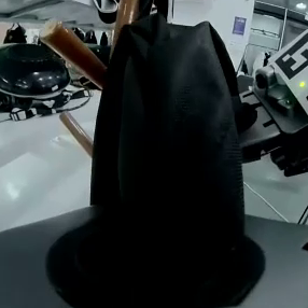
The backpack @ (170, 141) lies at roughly 3.4 inches from the camera.
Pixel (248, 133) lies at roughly 6.6 inches from the camera.
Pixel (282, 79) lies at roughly 5.2 inches from the camera.
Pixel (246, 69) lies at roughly 141.6 inches from the camera.
